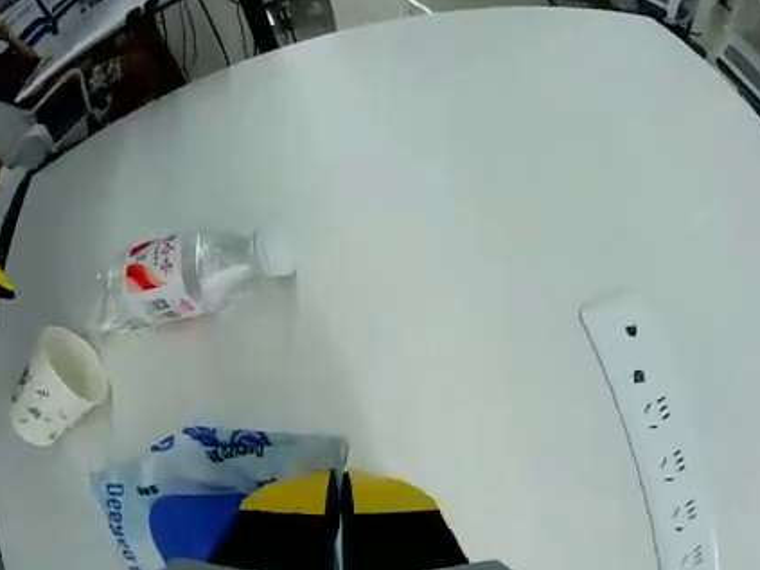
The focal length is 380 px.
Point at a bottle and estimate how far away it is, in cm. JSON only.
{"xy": [185, 276], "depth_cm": 22.9}
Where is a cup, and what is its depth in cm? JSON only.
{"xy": [61, 385], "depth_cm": 21.0}
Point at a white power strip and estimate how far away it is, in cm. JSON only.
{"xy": [624, 331], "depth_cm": 20.5}
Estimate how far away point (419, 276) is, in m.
0.254
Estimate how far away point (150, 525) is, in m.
0.183
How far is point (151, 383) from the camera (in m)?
0.257
